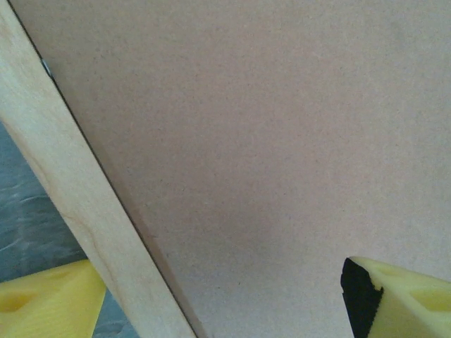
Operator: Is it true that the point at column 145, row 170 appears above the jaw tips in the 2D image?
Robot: Yep.
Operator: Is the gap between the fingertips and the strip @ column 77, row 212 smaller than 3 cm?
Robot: Nope.
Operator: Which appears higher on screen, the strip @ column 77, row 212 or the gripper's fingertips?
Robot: The strip @ column 77, row 212.
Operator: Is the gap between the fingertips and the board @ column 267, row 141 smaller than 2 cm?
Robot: Nope.
